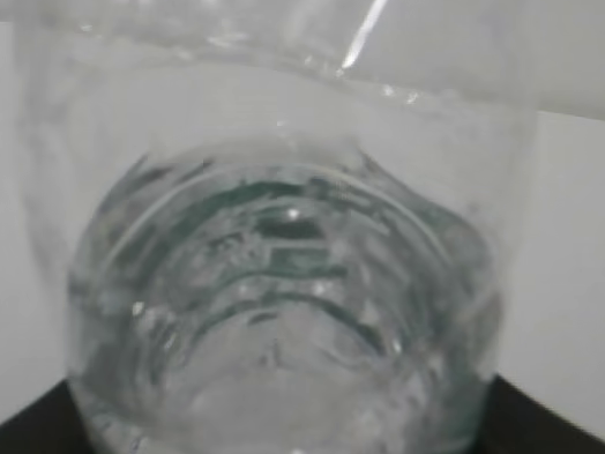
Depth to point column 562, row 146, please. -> 37.0 centimetres
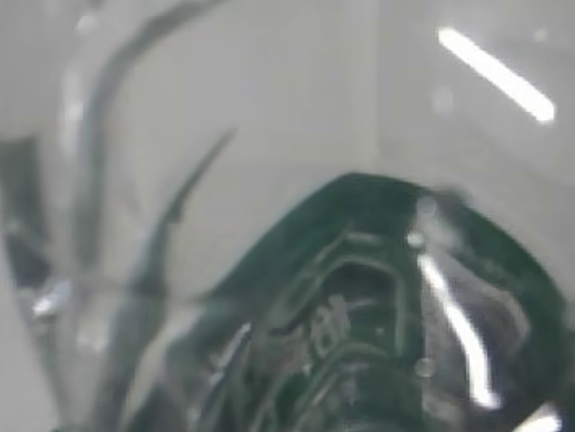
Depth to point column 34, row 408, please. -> 33.4 centimetres
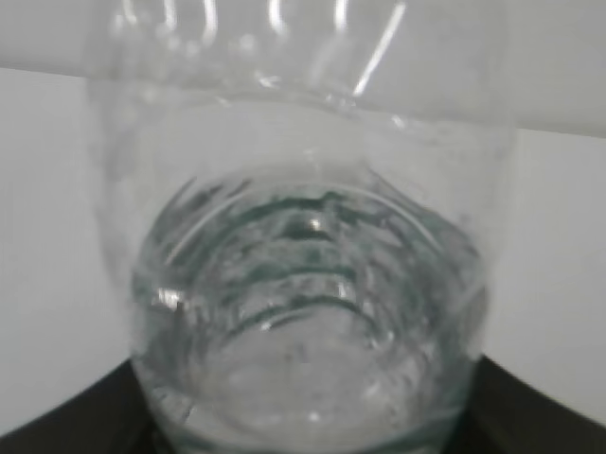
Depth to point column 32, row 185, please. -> 32.8 centimetres
